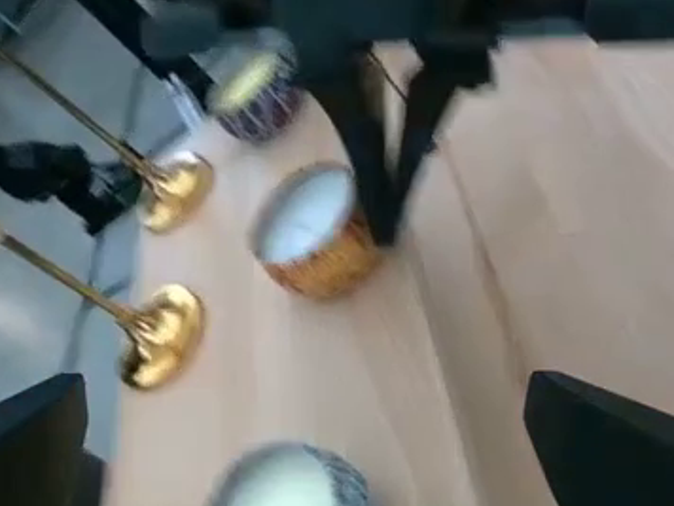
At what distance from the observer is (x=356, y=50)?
0.719ft

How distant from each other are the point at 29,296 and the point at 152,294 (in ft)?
8.93

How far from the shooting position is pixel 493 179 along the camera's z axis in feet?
1.61

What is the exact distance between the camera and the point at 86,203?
2.711 ft

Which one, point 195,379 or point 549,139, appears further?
point 549,139

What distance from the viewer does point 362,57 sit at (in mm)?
224

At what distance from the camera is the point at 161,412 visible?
0.32m

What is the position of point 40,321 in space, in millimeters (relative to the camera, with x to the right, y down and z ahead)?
(-1309, 299, 2522)

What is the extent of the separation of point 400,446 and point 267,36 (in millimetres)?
164

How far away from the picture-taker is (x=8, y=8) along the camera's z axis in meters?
5.22

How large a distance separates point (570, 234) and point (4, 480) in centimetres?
40.3

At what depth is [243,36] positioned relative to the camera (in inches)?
9.25

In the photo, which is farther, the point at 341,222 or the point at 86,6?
the point at 86,6

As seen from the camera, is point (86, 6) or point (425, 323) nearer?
point (425, 323)

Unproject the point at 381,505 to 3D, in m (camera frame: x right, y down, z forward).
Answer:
(0.015, 0.091, 0.218)

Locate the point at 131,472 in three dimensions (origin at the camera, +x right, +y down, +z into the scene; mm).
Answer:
(-109, 116, 304)

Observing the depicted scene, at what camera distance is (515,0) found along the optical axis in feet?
0.72

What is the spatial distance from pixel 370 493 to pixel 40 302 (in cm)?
278.0

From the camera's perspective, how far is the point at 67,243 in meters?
2.88

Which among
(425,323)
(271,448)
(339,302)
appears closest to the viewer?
(271,448)

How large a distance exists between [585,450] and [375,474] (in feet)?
0.47

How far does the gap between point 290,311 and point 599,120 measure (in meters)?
0.28

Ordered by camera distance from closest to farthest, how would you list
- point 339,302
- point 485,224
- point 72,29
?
point 339,302 → point 485,224 → point 72,29
